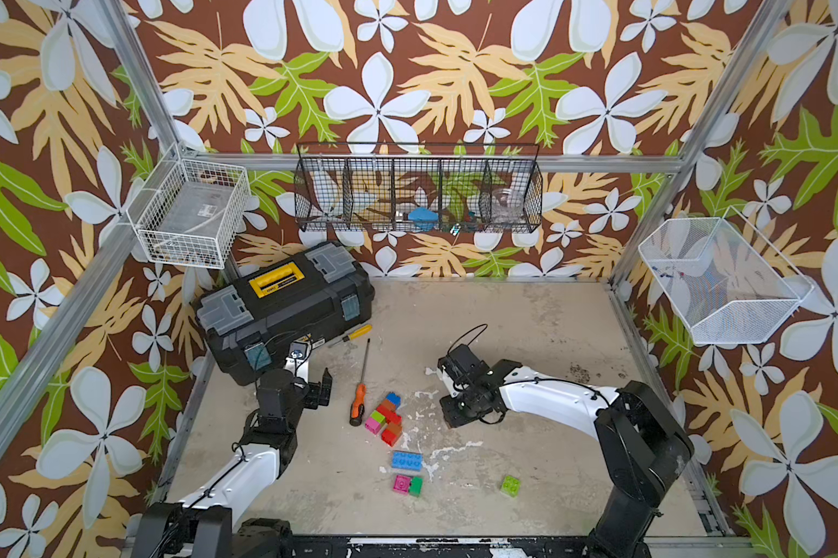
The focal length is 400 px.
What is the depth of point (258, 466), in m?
0.57
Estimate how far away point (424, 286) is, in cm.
122.6
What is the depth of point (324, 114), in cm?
87.6
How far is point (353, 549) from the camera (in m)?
0.78
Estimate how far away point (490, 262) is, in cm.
122.7
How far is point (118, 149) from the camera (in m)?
0.77
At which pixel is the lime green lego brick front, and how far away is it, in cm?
(511, 486), 83.7 cm
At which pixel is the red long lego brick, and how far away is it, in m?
(390, 415), 0.923 m
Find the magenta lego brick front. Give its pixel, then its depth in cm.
(401, 484), 83.5 cm
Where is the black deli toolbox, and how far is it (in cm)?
(262, 319), 90.3 cm
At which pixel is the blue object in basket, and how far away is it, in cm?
(424, 218), 96.2 cm
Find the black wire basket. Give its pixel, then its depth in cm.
(420, 188), 102.1 cm
